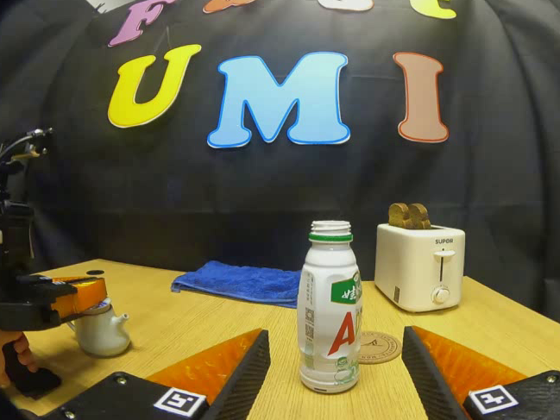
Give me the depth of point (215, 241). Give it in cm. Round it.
Roughly 69 centimetres.
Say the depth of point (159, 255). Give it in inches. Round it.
I'd estimate 28 inches.
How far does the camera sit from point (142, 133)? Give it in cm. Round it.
Close to 71 centimetres.
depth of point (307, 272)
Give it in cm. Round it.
Its depth is about 24 centimetres.
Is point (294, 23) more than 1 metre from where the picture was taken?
No
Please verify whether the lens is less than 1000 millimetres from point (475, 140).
Yes
